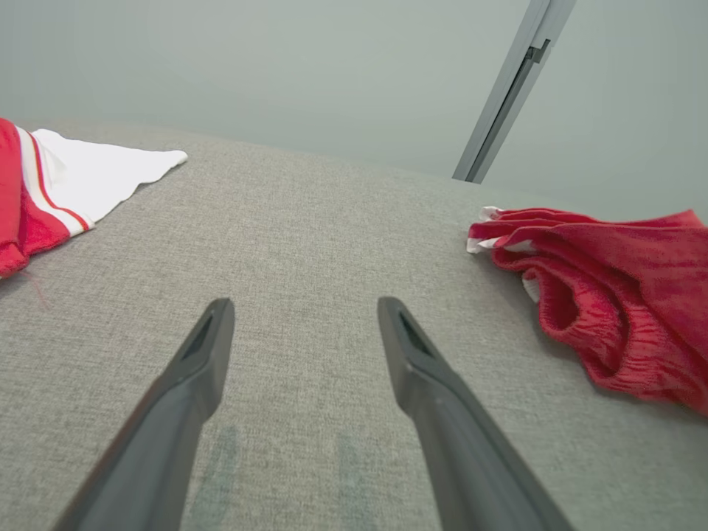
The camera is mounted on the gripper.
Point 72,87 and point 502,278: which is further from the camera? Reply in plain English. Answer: Point 72,87 lies farther out.
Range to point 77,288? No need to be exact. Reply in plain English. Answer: I'd say 17 cm.
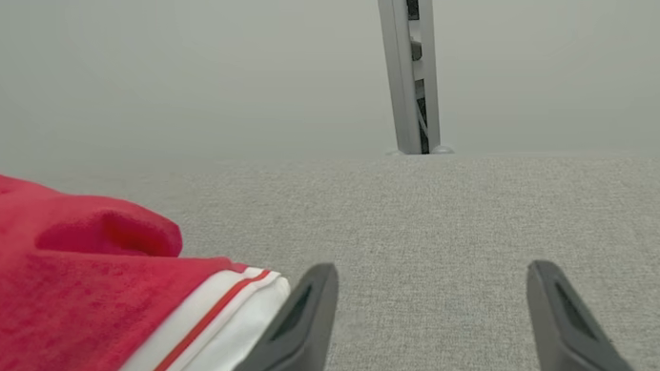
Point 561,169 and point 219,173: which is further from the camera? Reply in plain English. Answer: Point 219,173 lies farther out.
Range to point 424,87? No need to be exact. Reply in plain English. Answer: I'd say 65 cm.
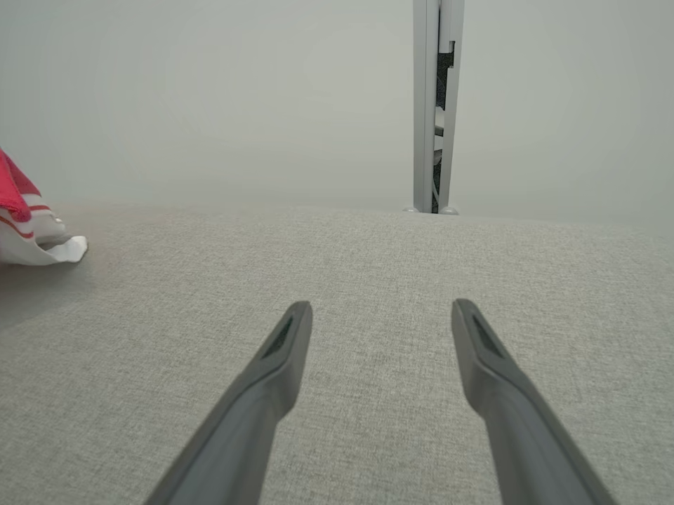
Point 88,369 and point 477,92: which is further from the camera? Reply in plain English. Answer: Point 477,92 lies farther out.
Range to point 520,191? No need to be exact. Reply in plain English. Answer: I'd say 56 cm.
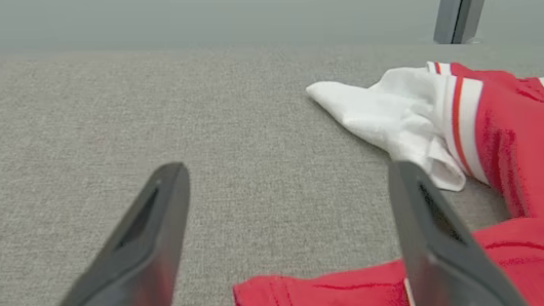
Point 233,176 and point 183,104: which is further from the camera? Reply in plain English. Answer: Point 183,104 lies farther out.
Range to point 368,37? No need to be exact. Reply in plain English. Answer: I'd say 68 cm.
